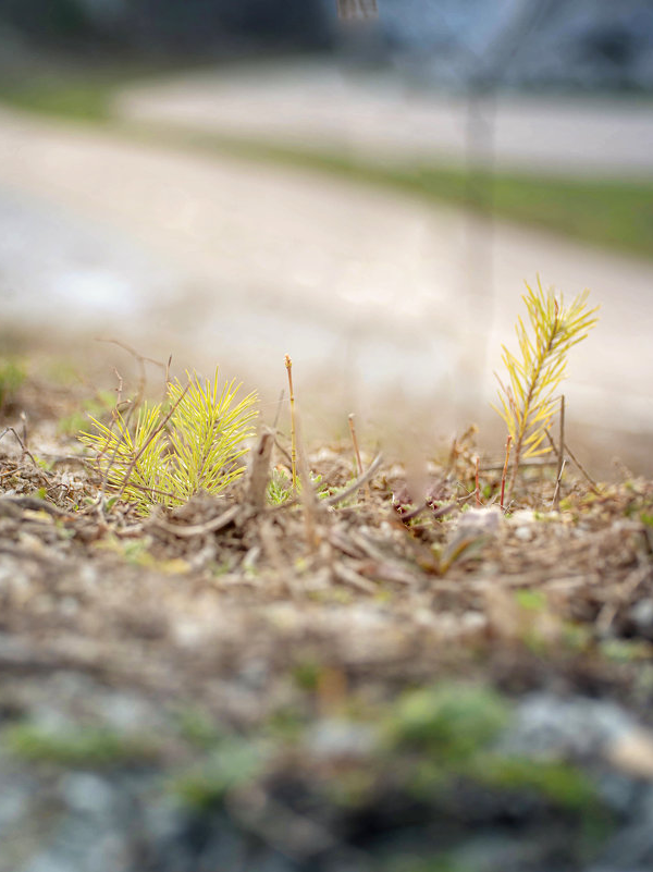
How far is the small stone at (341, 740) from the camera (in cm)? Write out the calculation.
Opposite edges: (305, 741), (376, 735)
Real size: about 2.3 cm
Size in pixels = sqrt((376 - 305)^2 + (741 - 735)^2) = 71 px
Focal length: about 1700 px
Distance from the camera = focal length * real size / size in pixels = 1700 * 2.3 / 71 = 55.1 cm
